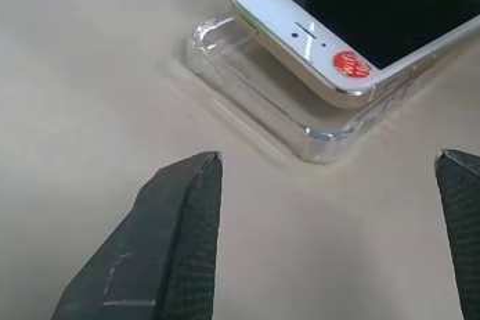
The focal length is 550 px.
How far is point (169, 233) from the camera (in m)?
0.071
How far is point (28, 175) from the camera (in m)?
0.137
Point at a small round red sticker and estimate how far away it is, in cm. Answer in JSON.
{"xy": [346, 61], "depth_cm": 15.8}
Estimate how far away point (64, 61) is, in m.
0.165
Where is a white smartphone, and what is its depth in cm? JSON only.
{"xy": [356, 20], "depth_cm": 17.0}
